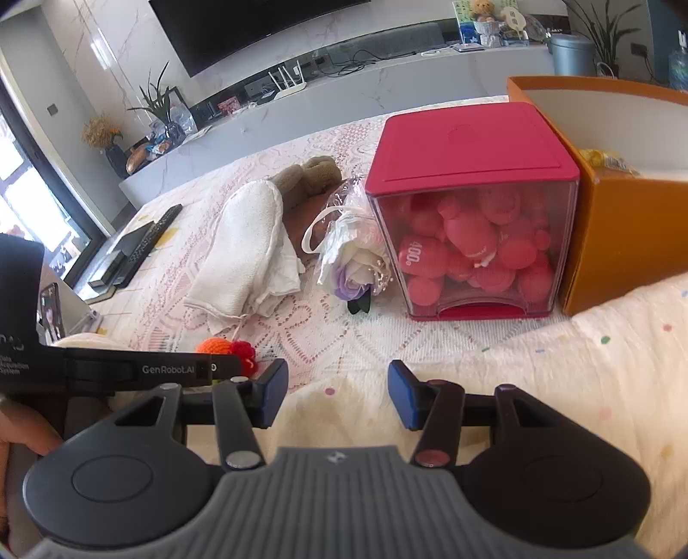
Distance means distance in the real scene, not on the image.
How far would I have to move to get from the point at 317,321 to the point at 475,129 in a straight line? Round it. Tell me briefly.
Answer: approx 20 cm
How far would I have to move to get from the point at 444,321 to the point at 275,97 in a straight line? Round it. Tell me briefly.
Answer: approx 180 cm
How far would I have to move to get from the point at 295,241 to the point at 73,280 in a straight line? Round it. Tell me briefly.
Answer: approx 283 cm
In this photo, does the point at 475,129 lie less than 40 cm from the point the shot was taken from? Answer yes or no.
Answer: yes
